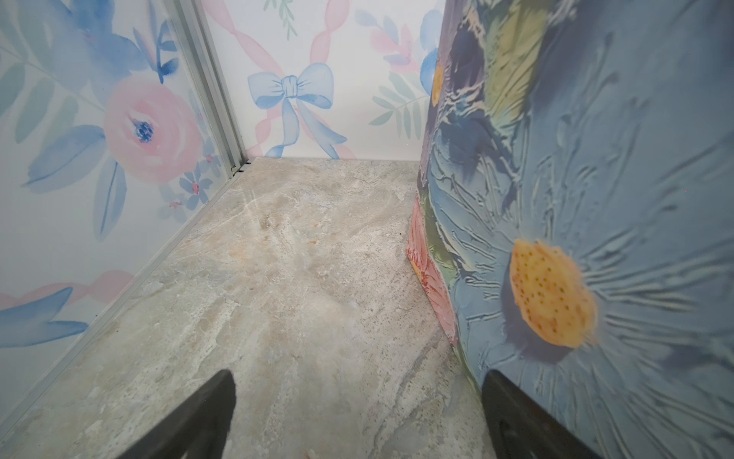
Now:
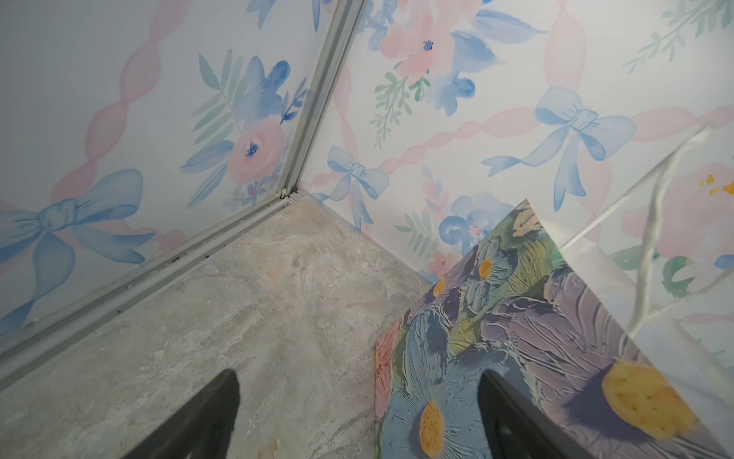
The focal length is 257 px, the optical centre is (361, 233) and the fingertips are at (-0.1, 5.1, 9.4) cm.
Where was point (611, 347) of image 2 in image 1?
out of view
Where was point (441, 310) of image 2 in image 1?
[448, 104]
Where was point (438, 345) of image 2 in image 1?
[476, 147]
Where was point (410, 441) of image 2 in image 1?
[513, 340]
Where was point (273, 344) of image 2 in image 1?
[264, 327]
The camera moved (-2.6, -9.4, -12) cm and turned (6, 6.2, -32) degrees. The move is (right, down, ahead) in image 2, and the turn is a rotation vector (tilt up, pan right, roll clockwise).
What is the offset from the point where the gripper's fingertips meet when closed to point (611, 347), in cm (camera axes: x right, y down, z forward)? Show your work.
Same point in image 1: out of view, so can't triangulate
Depth by eye ≈ 12.8 cm
Right of the camera ≈ 12.5 cm
Down from the camera ≈ 5.3 cm
From the fingertips = (right, down, depth) - fingertips = (12.5, 5.3, 12.8) - (-0.1, 5.1, 9.4) = (12.6, 0.2, 3.4) cm
If I closed now, would that point be between the fingertips? no
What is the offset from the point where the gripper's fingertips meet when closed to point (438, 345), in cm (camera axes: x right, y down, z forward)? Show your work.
Same point in image 1: (476, 147)
Lens distortion: small, but non-square pixels can throw off triangulation
Depth by eye ≈ 24.5 cm
Right of the camera ≈ 7.3 cm
Down from the camera ≈ 10.0 cm
From the fingertips = (right, down, depth) - fingertips = (7.3, 10.0, 24.5) - (-0.1, 5.1, 9.4) = (7.4, 4.9, 15.1) cm
If I closed now, would that point be between the fingertips? no
